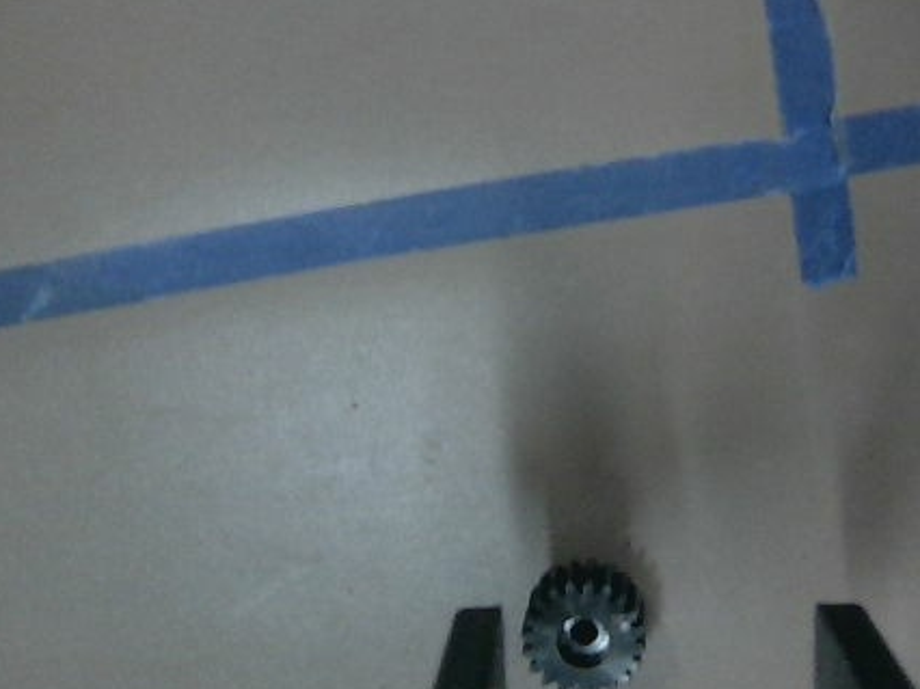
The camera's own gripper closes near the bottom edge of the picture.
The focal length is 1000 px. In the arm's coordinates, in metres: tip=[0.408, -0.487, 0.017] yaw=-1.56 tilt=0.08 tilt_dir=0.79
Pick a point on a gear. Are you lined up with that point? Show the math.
Gear: at (586, 614)
Where the gripper would land: (655, 616)
Gap right in the image ~ -0.012 m
Gap up in the image ~ 0.002 m
Image right, in the arm's axes = (cos(yaw), sin(yaw)) = (cos(-1.56), sin(-1.56)) = (0.011, -1.000)
Image up, in the arm's axes = (-sin(yaw), cos(yaw)) = (1.000, 0.011)
Move = gap right * image right + gap up * image up = -0.012 * (0.011, -1.000) + 0.002 * (1.000, 0.011) = (0.002, 0.012) m
Target = tip + move = (0.408, -0.487) + (0.002, 0.012) = (0.410, -0.475) m
Distance to move = sqrt(0.002**2 + 0.012**2) = 0.012 m
Lined up (within 0.02 m)? 0.012 < 0.02, so yes
